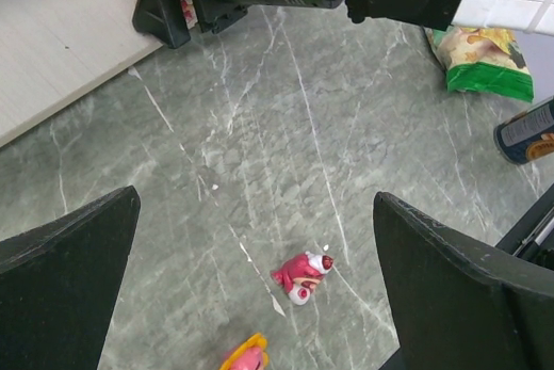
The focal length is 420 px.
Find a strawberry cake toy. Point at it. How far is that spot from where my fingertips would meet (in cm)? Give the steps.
Where the fingertips would meet: pixel (253, 199), depth ~ 14.9 cm
Strawberry cake toy: pixel (304, 272), depth ~ 39.7 cm
Ahead = object depth - fingertip depth = 39.7 - 14.9 = 24.8 cm
Right of the fingertips ~ 3.8 cm
Down from the fingertips ~ 9.9 cm
Distance = sqrt(ahead**2 + right**2 + down**2) = sqrt(24.8**2 + 3.8**2 + 9.9**2) = 27.0 cm
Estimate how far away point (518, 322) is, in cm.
6.2
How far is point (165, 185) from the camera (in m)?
0.433
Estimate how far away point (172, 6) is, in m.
0.348
